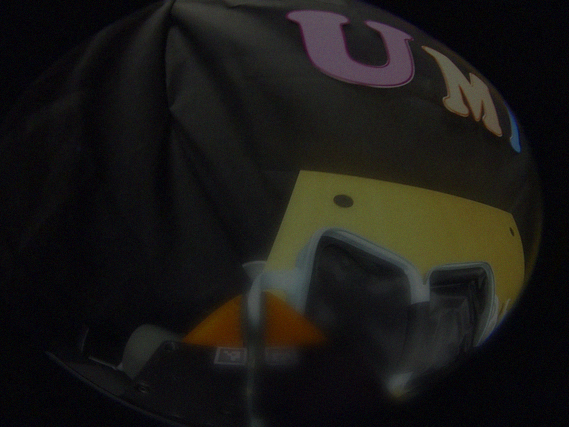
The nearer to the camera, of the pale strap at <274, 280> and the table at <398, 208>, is the pale strap.
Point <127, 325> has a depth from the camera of 39 centimeters.
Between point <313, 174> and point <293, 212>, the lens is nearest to point <293, 212>.
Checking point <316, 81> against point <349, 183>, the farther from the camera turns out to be point <349, 183>.
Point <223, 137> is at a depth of 55 centimeters.
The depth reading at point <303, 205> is 51 centimeters.
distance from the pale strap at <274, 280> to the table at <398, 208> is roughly 49 centimeters
